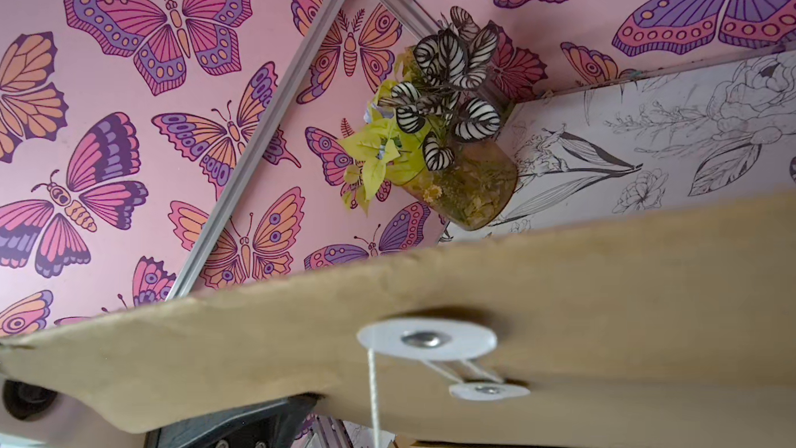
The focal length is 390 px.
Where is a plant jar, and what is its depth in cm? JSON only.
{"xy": [470, 191], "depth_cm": 65.4}
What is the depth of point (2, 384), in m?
0.141
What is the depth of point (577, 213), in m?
0.535
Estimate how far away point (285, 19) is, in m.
0.681
